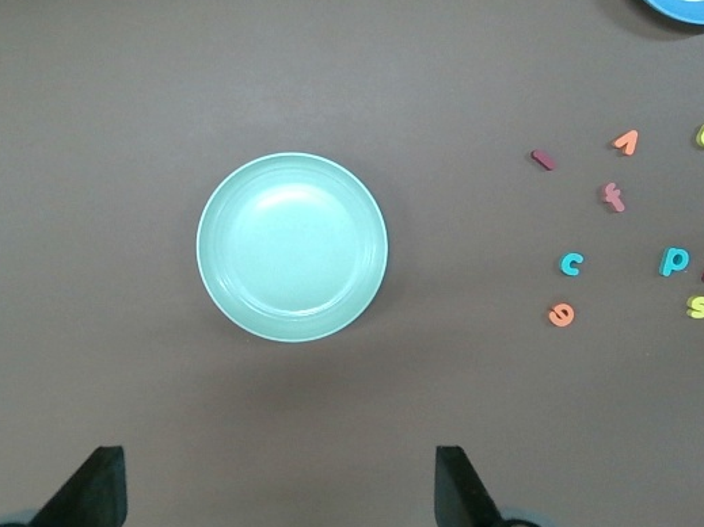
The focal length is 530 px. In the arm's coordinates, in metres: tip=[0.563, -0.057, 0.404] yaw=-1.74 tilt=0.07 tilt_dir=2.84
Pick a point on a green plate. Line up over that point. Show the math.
Green plate: pixel (290, 239)
Going straight down, the gripper lands at: (308, 257)
Gap right in the picture ≈ -0.019 m
Gap up in the picture ≈ 0.020 m
Picture right, in the arm's axes = (cos(yaw), sin(yaw)) = (cos(-1.74), sin(-1.74)) = (-0.168, -0.986)
Picture up, in the arm's axes = (-sin(yaw), cos(yaw)) = (0.986, -0.168)
Move = gap right · picture right + gap up · picture up = -0.019 · (-0.168, -0.986) + 0.020 · (0.986, -0.168) = (0.023, 0.015) m
Goal = tip + move = (0.563, -0.057) + (0.023, 0.015) = (0.586, -0.042) m
Distance to move = √(0.023² + 0.015²) = 0.027 m
Lined up already (within 0.02 m)? 0.027 ≥ 0.02, so no
